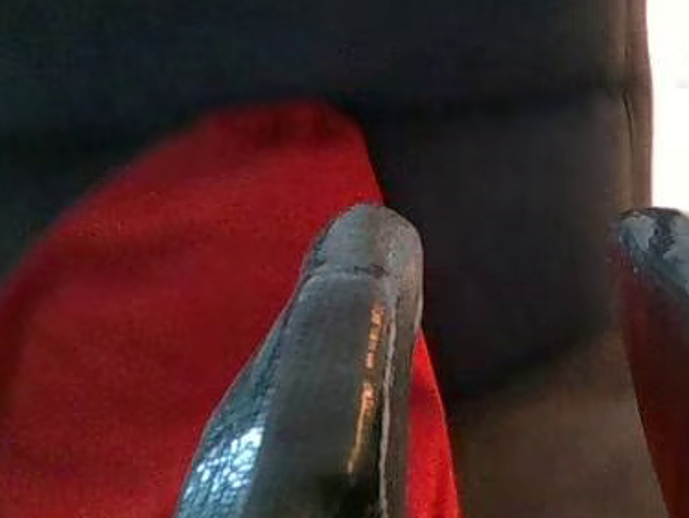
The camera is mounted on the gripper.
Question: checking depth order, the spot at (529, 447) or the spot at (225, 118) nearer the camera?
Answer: the spot at (529, 447)

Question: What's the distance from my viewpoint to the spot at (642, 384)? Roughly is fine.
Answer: 86 mm

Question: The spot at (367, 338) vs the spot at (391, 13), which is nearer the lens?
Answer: the spot at (367, 338)

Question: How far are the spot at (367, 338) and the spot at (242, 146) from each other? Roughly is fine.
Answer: 452 mm

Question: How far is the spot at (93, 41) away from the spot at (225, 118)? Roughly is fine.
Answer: 109 mm

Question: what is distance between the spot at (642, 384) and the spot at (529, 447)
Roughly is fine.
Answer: 379 mm

